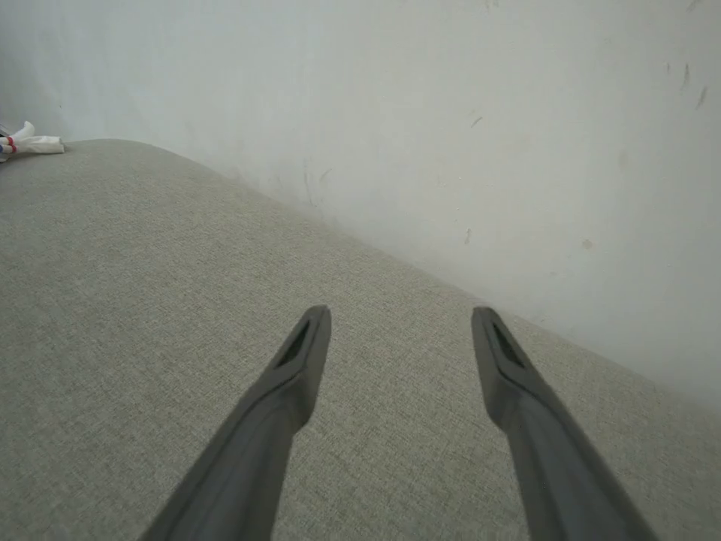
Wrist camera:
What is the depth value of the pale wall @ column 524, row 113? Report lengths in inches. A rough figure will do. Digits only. 13
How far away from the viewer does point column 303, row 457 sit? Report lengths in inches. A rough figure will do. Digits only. 7
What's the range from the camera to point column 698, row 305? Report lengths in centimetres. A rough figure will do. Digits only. 30
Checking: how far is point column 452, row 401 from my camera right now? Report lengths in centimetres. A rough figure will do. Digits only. 22
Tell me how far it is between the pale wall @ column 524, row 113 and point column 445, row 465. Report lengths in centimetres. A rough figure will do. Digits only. 30
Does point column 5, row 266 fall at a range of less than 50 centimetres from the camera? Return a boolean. True
